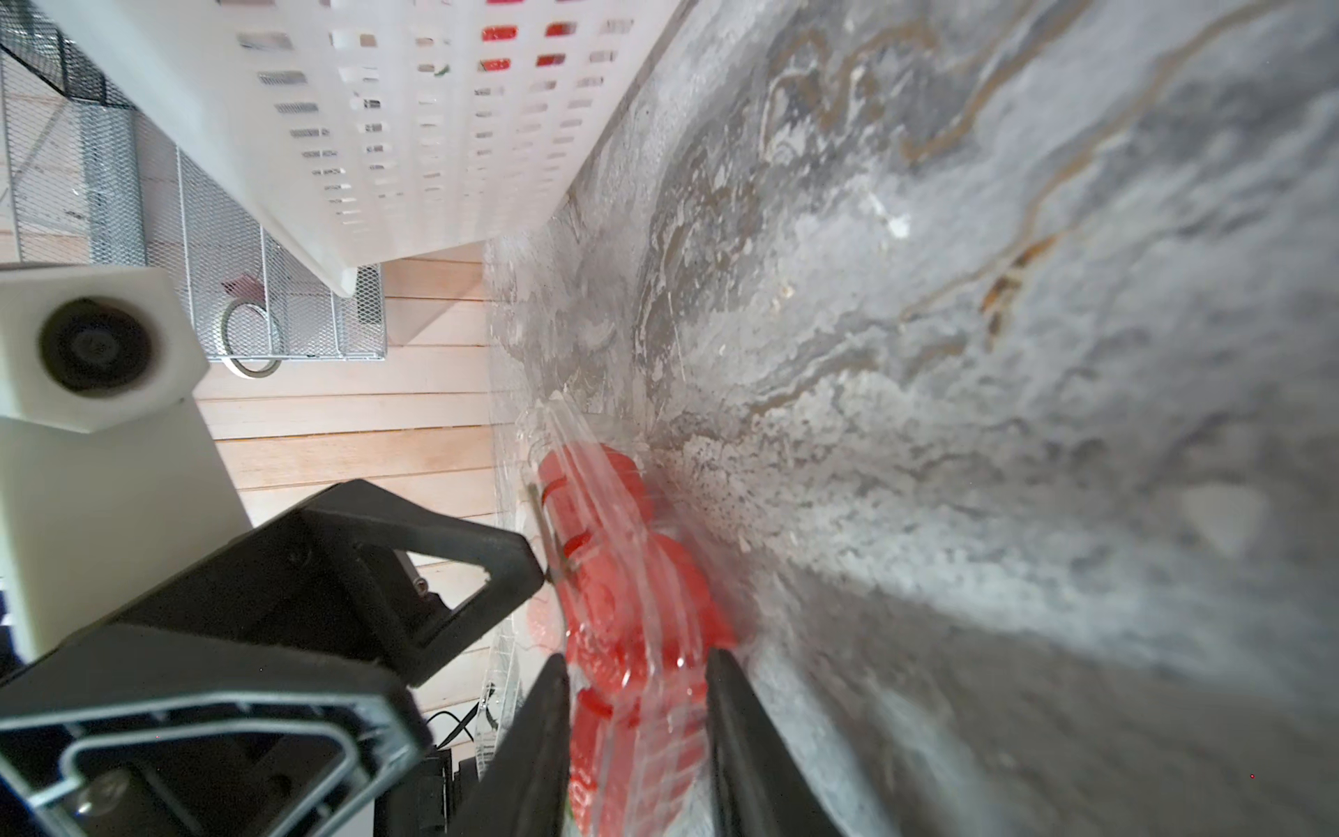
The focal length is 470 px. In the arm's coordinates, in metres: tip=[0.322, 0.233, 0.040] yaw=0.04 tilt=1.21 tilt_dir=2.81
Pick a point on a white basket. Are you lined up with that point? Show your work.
White basket: pixel (397, 137)
Going straight down, the gripper lands at: (765, 645)
Offset right in the picture: about -0.067 m
Offset up in the picture: about 0.115 m
Picture right, in the arm's axes = (cos(yaw), sin(yaw)) = (cos(0.04), sin(0.04)) = (0.999, 0.040)
Picture up, in the arm's axes = (-sin(yaw), cos(yaw)) = (-0.040, 0.999)
Move = offset right * picture right + offset up * picture up = -0.067 * (0.999, 0.040) + 0.115 * (-0.040, 0.999) = (-0.072, 0.112) m
Target = tip + move = (0.322, 0.233) + (-0.072, 0.112) = (0.250, 0.345) m
Distance to move = sqrt((-0.072)^2 + 0.112^2) = 0.133 m
Lined up (within 0.02 m)? 0.133 >= 0.02, so no
